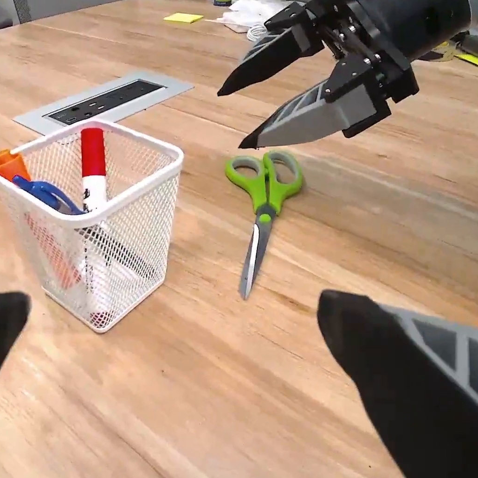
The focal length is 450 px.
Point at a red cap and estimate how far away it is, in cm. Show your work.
Position in the image: (91, 135)
Endpoints: (92, 128), (94, 176)
Size in the image = sqrt((94 - 92)**2 + (176 - 128)**2) = 48 px
Physical size ~ 3.5 cm
Depth = focal length * physical size / size in the image = 450 * 3.5 / 48 = 32.8 cm
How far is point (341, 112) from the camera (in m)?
0.271
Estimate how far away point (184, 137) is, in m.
0.547
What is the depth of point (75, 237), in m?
0.240
